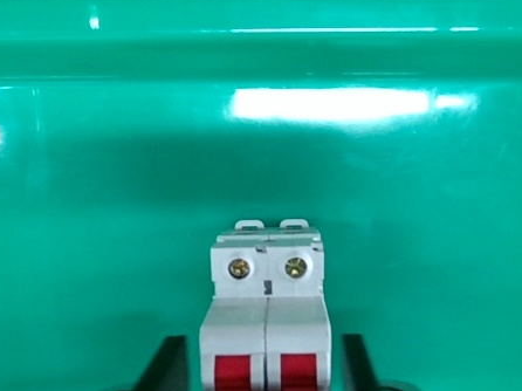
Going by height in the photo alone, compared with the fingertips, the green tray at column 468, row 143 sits higher.
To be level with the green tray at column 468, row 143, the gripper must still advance 2.1 cm.
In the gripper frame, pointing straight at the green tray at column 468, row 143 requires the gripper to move up.
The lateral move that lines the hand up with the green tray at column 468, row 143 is 8.0 cm to the right.
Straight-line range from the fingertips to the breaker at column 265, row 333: 4.0 cm.
